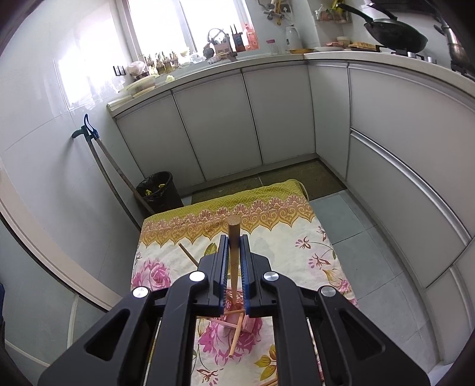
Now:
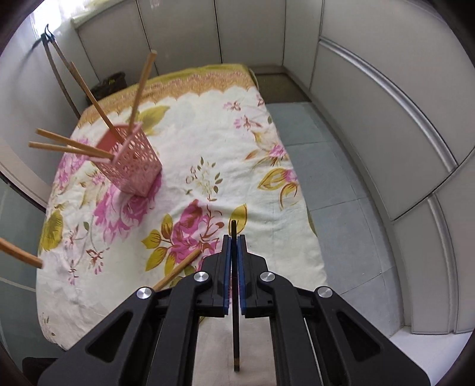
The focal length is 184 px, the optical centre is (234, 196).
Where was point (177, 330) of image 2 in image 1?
on the gripper
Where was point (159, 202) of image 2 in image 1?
[264, 336]
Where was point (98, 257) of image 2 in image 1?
[212, 374]
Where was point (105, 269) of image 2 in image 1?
[220, 382]
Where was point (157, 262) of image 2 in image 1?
[269, 374]
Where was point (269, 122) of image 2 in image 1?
[334, 257]
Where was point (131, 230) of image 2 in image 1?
[243, 356]
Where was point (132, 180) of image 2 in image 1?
[247, 328]
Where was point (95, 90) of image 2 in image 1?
[141, 187]
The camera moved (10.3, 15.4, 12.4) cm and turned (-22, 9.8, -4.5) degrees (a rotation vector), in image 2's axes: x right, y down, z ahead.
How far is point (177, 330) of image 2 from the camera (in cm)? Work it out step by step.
Match in image 1: it moves with the camera, so can't triangulate
Depth by eye ≈ 4.8 cm
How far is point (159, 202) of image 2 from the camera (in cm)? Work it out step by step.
Match in image 1: (264, 336)
Lens distortion: too large to triangulate
Depth by eye ≈ 27.4 cm
